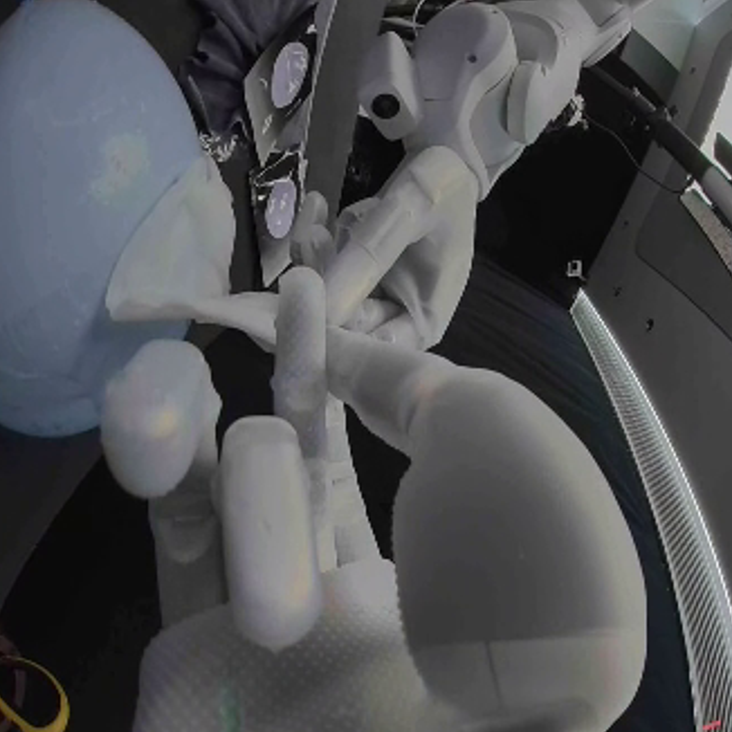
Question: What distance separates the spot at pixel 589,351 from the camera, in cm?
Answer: ~180.5 cm.

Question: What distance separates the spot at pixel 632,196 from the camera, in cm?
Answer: ~184.5 cm.

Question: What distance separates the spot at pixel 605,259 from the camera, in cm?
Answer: ~201.9 cm.

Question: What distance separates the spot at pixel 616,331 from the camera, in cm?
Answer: ~164.7 cm.

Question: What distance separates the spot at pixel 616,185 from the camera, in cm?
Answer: ~194.9 cm.

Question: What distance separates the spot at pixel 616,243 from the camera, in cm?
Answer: ~191.8 cm.

